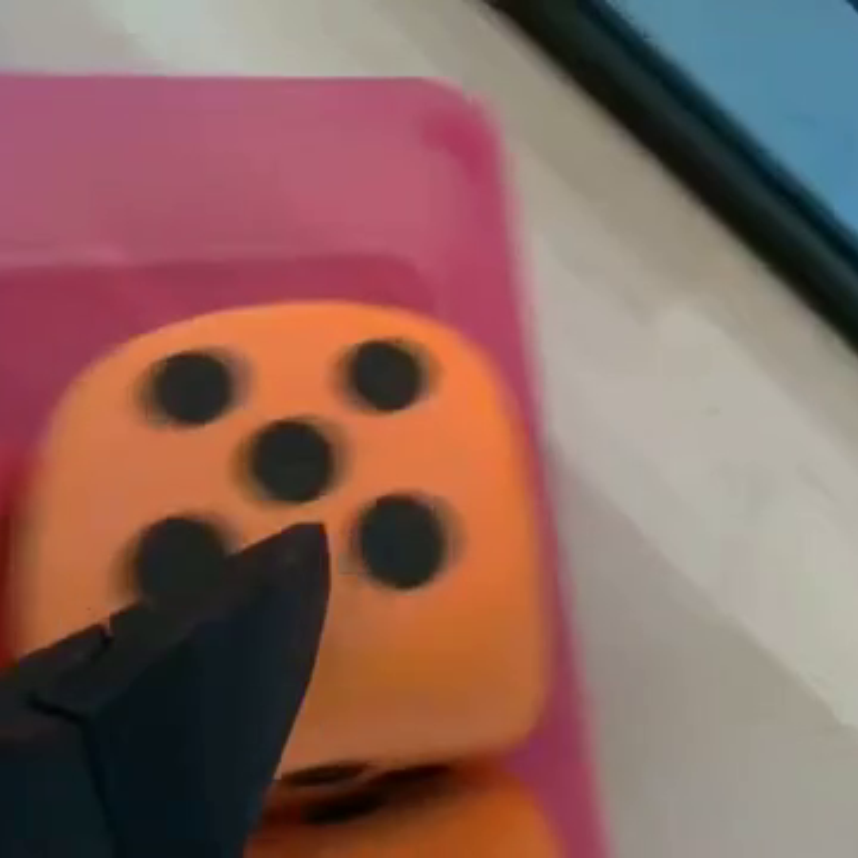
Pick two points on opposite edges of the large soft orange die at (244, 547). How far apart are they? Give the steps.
True size: about 8.8 cm
Edge pixels: (12, 567), (537, 522)
Size in the image = sqrt((537 - 12)^2 + (567 - 522)^2) = 527 px
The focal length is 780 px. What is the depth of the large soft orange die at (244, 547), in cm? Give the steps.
Depth = focal length * true size / size in the image = 780 * 8.8 / 527 = 13.0 cm
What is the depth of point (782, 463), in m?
0.249
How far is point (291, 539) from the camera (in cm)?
9.9
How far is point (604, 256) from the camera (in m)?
0.254
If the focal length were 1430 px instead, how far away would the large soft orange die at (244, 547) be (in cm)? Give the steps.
Depth = focal length * true size / size in the image = 1430 * 8.8 / 527 = 23.9 cm
